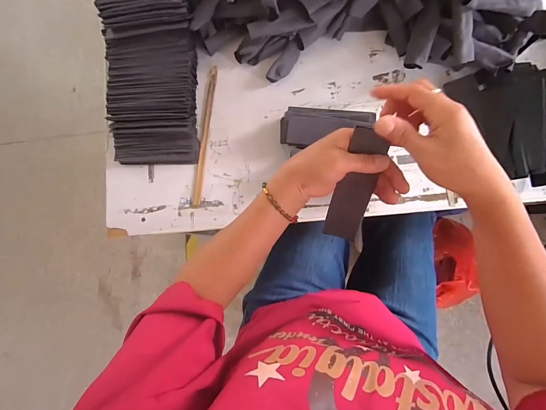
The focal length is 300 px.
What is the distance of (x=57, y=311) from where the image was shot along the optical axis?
1481 millimetres

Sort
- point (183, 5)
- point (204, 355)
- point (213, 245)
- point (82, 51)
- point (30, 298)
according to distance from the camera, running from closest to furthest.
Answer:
point (204, 355)
point (213, 245)
point (183, 5)
point (82, 51)
point (30, 298)

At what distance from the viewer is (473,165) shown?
0.28 m

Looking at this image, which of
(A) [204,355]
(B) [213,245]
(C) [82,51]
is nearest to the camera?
(A) [204,355]

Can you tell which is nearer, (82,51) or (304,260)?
(304,260)

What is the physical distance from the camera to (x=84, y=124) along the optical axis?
4.413ft

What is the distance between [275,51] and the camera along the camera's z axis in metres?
0.57

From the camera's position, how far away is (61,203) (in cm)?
141.0

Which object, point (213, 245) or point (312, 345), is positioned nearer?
point (312, 345)

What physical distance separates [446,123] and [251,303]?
465mm

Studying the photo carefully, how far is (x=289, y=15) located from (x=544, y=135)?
461 millimetres

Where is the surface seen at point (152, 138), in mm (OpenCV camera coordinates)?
(-220, -121, 550)

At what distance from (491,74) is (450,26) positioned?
111 mm

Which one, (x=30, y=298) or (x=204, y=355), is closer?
(x=204, y=355)

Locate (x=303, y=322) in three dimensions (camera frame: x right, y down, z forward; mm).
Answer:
(38, 146, 374)

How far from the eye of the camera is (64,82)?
1.33 meters

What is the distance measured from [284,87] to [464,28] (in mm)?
302

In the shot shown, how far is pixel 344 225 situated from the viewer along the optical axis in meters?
0.40

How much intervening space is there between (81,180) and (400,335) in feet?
4.82

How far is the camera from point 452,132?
0.28 m

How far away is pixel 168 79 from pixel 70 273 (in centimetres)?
131.6

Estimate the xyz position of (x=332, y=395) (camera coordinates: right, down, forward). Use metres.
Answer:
(0.051, 0.163, 0.257)

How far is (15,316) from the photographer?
1.51 meters
